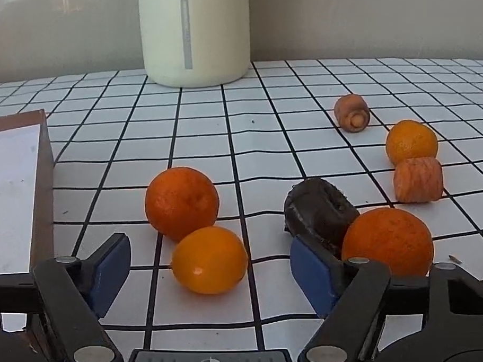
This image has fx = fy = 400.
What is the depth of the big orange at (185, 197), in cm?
21.1
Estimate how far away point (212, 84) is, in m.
0.45
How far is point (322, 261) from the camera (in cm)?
10.4
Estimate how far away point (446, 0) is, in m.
0.53
